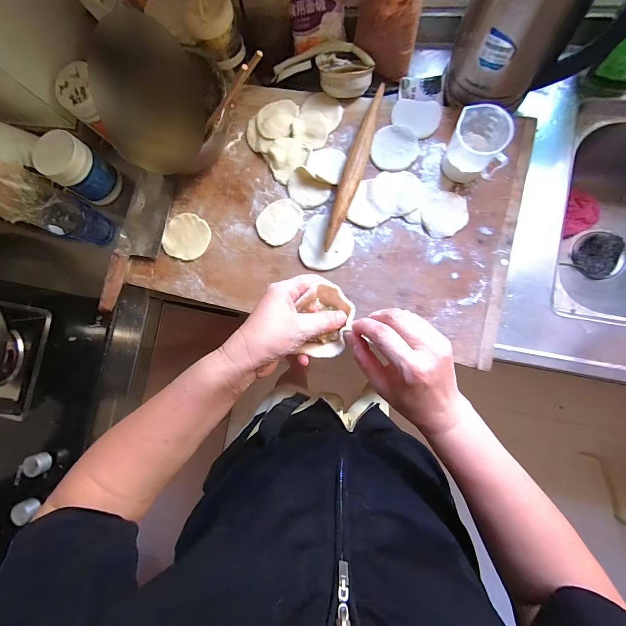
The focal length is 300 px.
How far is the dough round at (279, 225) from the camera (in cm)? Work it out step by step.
Edge pixels: (297, 204), (261, 240)
Real size ≈ 9.2 cm
Size in the image = sqrt((297 - 261)^2 + (240 - 204)^2) = 51 px
Distance from the camera = focal length * real size / size in the image = 300 * 9.2 / 51 = 54.1 cm
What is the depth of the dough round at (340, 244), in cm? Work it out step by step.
Edge pixels: (326, 214), (326, 271)
Real size ≈ 9.9 cm
Size in the image = 271 - 214 = 57 px
Distance from the camera = focal length * real size / size in the image = 300 * 9.9 / 57 = 52.1 cm
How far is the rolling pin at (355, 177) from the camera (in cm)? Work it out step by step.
Edge pixels: (384, 83), (324, 251)
Real size ≈ 30.9 cm
Size in the image = sqrt((384 - 324)^2 + (251 - 83)^2) = 178 px
Distance from the camera = focal length * real size / size in the image = 300 * 30.9 / 178 = 52.1 cm
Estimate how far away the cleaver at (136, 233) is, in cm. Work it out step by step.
Edge pixels: (155, 174), (111, 312)
Real size ≈ 27.9 cm
Size in the image = sqrt((155 - 111)^2 + (312 - 174)^2) = 145 px
Distance from the camera = focal length * real size / size in the image = 300 * 27.9 / 145 = 57.7 cm
